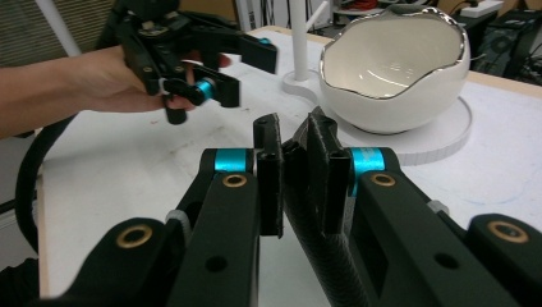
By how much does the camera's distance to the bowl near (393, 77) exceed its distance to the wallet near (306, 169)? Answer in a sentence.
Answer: Behind the wallet near (306, 169), at a greater camera distance, sits the bowl near (393, 77), by 20.6 cm.
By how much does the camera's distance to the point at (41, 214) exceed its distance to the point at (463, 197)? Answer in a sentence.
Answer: Behind the point at (463, 197), at a greater camera distance, sits the point at (41, 214), by 5.5 cm.
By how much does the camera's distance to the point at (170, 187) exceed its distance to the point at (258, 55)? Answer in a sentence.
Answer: Behind the point at (258, 55), at a greater camera distance, sits the point at (170, 187), by 4.1 cm.
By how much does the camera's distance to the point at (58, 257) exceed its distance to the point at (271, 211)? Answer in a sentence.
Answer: Behind the point at (271, 211), at a greater camera distance, sits the point at (58, 257), by 15.1 cm.
